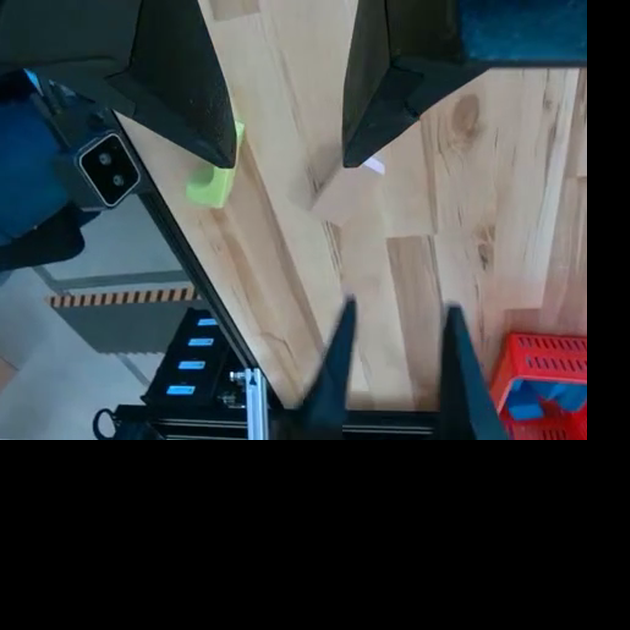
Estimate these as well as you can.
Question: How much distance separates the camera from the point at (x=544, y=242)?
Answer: about 309 mm

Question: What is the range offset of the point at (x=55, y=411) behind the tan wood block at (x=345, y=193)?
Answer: about 2686 mm

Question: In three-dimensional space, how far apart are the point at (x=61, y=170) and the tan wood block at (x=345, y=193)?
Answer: about 201 mm

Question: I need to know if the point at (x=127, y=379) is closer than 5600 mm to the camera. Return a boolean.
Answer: true

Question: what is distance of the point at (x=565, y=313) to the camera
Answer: about 354 mm

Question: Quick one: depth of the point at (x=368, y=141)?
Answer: about 86 mm

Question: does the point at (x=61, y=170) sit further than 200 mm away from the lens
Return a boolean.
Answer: true

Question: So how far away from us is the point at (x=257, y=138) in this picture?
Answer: about 299 mm

